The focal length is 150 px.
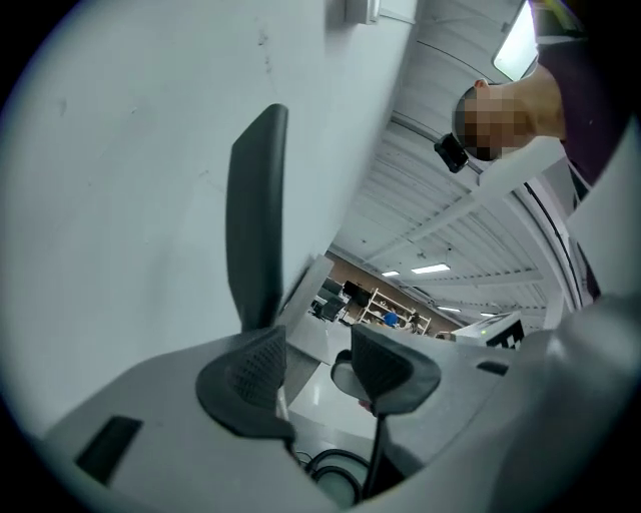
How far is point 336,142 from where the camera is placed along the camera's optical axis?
418 mm

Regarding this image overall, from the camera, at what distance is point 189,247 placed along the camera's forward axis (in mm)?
173

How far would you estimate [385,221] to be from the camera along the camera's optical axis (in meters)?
2.952

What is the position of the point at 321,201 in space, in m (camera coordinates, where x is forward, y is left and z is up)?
(0.631, -0.004, 0.227)

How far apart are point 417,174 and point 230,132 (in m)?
2.132

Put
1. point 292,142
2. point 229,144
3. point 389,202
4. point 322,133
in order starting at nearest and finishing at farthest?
1. point 229,144
2. point 292,142
3. point 322,133
4. point 389,202

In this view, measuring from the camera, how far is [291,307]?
0.987 m

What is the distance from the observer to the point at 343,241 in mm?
5551

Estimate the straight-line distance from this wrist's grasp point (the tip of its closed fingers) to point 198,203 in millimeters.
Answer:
205

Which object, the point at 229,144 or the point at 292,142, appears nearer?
the point at 229,144

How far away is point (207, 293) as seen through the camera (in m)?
0.254

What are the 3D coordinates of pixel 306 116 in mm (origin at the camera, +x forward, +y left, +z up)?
(233, 25, 269)

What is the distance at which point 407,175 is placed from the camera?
5.526ft

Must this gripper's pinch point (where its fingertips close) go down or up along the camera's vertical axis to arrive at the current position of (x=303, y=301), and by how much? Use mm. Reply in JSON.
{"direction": "down", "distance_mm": 260}

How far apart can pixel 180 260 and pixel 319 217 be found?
2.163 feet

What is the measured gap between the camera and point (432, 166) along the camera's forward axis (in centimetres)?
134.4

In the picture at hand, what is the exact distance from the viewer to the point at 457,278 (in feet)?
9.888

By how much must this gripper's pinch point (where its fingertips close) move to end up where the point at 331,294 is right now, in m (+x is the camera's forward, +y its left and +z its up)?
(3.423, -0.256, -0.895)

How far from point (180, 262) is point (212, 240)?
6.0cm

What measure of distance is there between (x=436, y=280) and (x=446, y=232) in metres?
2.415

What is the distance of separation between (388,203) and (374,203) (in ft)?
0.966

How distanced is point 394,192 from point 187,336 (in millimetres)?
2603

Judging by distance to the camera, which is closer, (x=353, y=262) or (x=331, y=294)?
(x=331, y=294)

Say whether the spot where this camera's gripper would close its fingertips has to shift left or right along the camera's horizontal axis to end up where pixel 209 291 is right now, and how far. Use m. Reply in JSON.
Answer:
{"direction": "left", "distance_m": 0.227}

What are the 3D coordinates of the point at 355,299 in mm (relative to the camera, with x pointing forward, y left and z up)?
(5719, -1379, -1757)

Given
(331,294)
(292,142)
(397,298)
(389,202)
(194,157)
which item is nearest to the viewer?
(194,157)

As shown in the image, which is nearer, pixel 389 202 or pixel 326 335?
pixel 326 335
